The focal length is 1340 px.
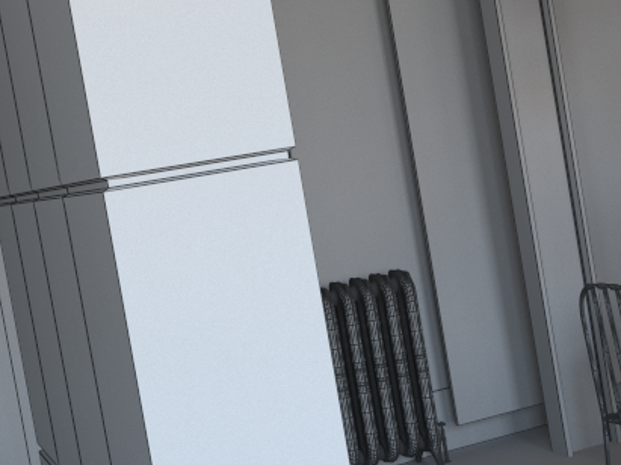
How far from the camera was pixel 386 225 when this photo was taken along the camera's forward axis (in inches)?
261

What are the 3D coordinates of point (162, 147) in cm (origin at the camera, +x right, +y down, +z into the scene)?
(-28, -16, 259)

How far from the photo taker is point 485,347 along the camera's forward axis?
261 inches

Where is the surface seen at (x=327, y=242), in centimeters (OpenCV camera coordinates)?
(8, 5, 653)

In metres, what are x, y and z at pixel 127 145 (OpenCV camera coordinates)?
(-0.34, -0.16, 2.57)

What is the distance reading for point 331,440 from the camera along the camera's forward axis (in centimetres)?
271

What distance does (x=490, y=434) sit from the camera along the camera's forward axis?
6818mm

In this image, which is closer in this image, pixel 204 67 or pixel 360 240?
pixel 204 67

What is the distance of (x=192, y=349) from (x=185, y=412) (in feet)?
0.40

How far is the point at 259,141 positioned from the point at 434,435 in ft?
12.9

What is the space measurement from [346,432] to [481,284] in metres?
1.03

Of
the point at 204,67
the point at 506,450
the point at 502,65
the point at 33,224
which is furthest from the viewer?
the point at 506,450

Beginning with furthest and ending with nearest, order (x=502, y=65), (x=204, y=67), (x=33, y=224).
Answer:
(x=502, y=65) → (x=33, y=224) → (x=204, y=67)

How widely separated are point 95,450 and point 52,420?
2.58 feet

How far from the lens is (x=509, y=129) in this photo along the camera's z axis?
6.14 meters

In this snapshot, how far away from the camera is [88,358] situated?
3.11 meters

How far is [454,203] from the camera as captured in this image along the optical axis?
21.5 feet

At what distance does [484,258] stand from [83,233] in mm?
3989

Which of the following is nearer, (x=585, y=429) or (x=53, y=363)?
(x=53, y=363)

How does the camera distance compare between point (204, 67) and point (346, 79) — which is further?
point (346, 79)

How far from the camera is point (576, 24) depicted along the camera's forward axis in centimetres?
677

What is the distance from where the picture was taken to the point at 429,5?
6.52m

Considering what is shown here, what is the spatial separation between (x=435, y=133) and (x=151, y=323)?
13.4 feet
